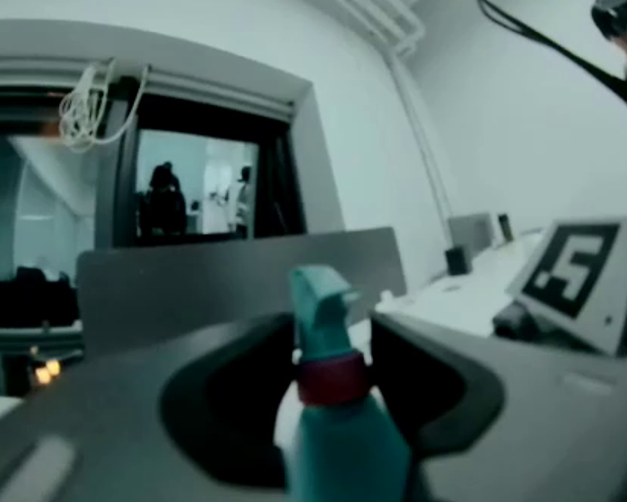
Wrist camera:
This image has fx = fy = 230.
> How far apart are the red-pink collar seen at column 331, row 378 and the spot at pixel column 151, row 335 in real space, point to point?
0.394 meters
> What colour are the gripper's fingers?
The gripper's fingers are black.
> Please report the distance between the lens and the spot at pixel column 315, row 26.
1.043 meters
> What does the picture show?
A black gripper is around a teal spray bottle with a red band at its neck, with a grey panel, a window, a white wall and a black-and-white square marker beyond it.
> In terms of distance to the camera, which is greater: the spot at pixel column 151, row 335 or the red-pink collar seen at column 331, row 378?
the spot at pixel column 151, row 335
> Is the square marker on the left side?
No, the square marker is on the right side.
